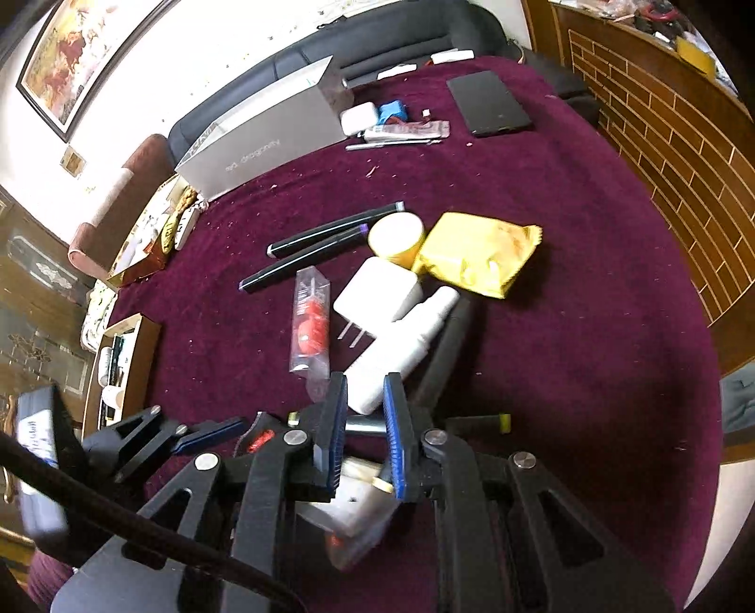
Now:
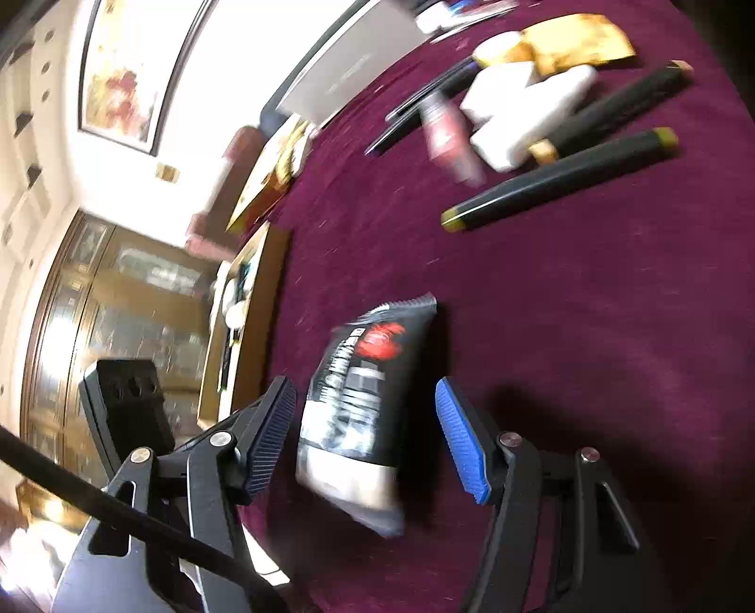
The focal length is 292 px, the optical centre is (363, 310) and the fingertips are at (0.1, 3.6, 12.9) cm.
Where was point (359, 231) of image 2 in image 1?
[220, 378]
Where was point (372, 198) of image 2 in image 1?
[235, 347]
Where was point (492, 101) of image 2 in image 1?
[363, 308]
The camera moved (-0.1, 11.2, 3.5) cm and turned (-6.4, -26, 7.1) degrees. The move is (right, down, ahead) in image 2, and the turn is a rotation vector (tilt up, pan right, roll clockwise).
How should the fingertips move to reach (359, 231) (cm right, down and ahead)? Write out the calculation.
Same point in image 1: (220, 378)
Lens distortion: too large to triangulate
Depth ~ 25.2 cm
Right of the camera ~ -0.3 cm
Down from the camera ~ -7.0 cm
Offset = (right, down, depth) - fingertips = (-0.3, -7.0, 25.2) - (0.1, 3.6, 12.9) = (-0.4, -10.6, 12.3) cm
Is that point where the fingertips would close? no
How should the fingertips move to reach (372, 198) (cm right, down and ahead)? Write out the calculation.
Same point in image 1: (235, 347)
Lens distortion: too large to triangulate
Depth ~ 25.0 cm
Right of the camera ~ 0.9 cm
Down from the camera ~ -10.1 cm
Offset = (right, down, depth) - fingertips = (0.9, -10.1, 25.0) - (0.1, 3.6, 12.9) = (0.8, -13.7, 12.1) cm
Is that point where the fingertips would close? no
